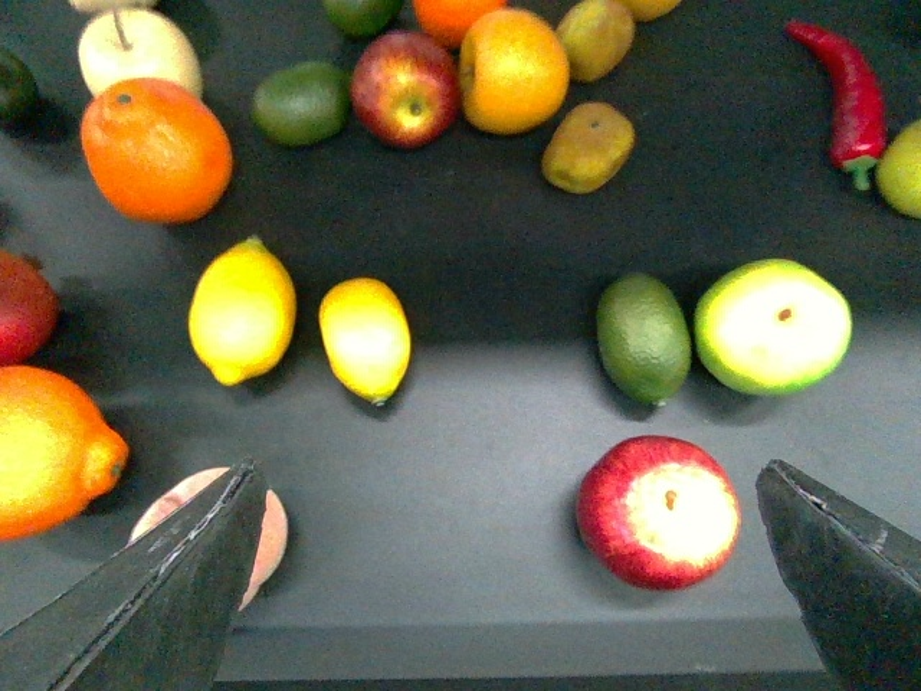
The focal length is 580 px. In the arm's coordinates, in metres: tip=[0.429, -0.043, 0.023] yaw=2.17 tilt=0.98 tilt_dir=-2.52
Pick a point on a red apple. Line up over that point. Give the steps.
Red apple: at (656, 510)
Where the gripper would land: (481, 588)
Error right in the picture ≈ 0.084 m
Error up in the picture ≈ 0.031 m
Picture right, in the arm's axes = (cos(yaw), sin(yaw)) = (cos(2.17), sin(2.17)) = (-0.564, 0.826)
Picture up, in the arm's axes = (-sin(yaw), cos(yaw)) = (-0.826, -0.564)
Move = error right × picture right + error up × picture up = 0.084 × (-0.564, 0.826) + 0.031 × (-0.826, -0.564) = (-0.073, 0.052) m
Goal = tip + move = (0.429, -0.043) + (-0.073, 0.052) = (0.356, 0.009) m
Length of the move = √((-0.073)² + 0.052²) = 0.090 m
Lined up before the move (within 0.02 m)? 0.090 ≥ 0.02, so no
